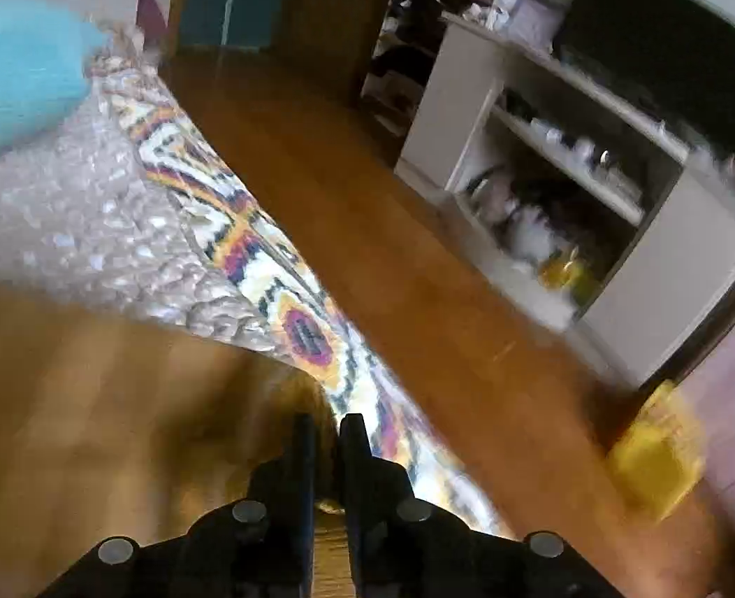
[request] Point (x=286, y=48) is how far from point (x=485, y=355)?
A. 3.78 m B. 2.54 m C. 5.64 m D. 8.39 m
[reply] B.
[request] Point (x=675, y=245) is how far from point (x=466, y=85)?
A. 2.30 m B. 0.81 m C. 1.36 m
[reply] B.
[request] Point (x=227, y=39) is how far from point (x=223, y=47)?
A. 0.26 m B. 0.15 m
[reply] B.
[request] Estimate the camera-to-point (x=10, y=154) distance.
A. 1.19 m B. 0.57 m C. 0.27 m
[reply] C.
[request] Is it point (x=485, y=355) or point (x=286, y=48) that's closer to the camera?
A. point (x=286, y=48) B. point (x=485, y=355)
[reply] B.
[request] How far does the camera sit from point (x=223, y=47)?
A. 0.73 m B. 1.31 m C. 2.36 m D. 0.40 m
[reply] C.
